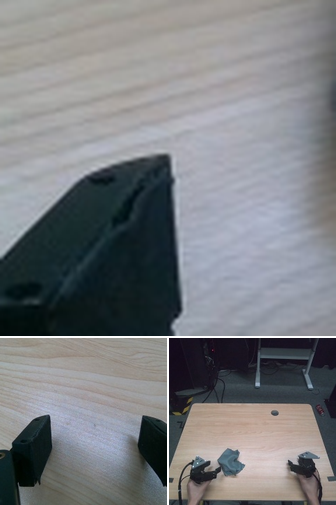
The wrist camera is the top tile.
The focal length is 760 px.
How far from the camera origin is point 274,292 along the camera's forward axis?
120mm

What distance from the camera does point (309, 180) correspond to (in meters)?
0.131

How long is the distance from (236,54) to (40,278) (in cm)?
8.5

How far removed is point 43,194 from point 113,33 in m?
0.037

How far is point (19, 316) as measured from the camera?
6.9cm

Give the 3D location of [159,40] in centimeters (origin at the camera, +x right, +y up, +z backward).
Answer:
(-0.1, 2.4, -14.9)

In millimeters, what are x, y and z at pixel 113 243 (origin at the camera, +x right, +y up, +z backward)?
(-5, -7, -79)

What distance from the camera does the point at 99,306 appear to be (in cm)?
7.6

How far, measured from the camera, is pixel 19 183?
0.433 feet

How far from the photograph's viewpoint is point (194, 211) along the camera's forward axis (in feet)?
0.421

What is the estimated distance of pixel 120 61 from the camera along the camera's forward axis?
0.479 ft

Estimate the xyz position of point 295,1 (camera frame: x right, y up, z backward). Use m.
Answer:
(0.026, 0.034, -0.155)

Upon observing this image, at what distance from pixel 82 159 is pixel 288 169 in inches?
1.37

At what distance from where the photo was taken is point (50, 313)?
2.67 inches

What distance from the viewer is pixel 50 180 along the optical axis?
0.132m
